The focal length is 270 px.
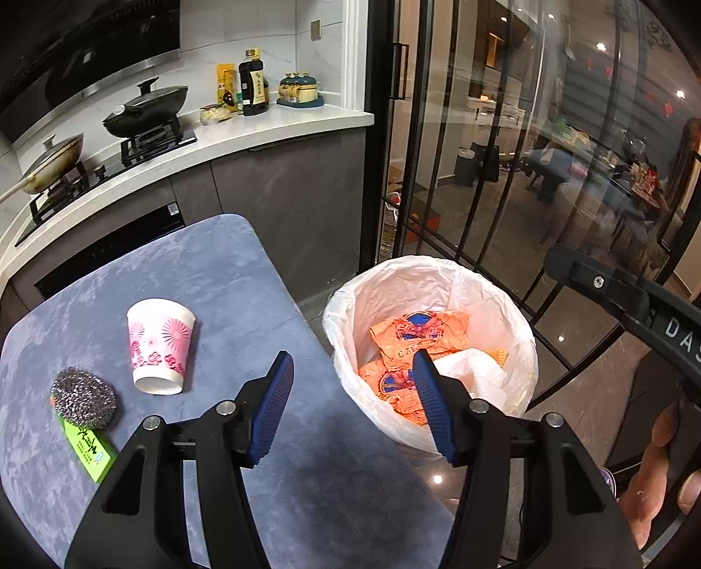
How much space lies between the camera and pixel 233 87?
2.738ft

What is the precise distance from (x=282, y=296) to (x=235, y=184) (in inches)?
20.88

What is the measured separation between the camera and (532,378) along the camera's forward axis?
0.245 metres

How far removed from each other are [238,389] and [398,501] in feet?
0.580

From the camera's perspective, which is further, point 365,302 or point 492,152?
point 492,152

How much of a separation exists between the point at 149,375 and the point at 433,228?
2.772ft

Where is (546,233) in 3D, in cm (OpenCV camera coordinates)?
(45.3, -11.7, 49.9)

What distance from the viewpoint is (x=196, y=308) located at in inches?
11.36

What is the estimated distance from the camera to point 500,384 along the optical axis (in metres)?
0.267

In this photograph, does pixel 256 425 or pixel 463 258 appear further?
pixel 463 258

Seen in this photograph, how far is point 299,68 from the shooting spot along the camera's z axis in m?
0.941

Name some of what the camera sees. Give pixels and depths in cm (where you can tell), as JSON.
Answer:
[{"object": "upturned pink-patterned paper cup", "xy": [160, 346], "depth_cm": 19.9}, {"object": "steel scourer", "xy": [83, 397]}, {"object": "green packet", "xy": [92, 449]}, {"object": "blue-covered table", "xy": [210, 267], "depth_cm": 33.9}, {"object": "bin", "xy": [346, 307], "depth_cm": 30.0}]

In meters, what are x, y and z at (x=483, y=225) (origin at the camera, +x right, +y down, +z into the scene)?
(0.360, -0.161, 0.665)

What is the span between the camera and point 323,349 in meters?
0.269

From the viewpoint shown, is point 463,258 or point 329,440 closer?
point 329,440

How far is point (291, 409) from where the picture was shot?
0.721ft

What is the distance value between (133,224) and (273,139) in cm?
45.7

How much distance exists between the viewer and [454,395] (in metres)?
0.084
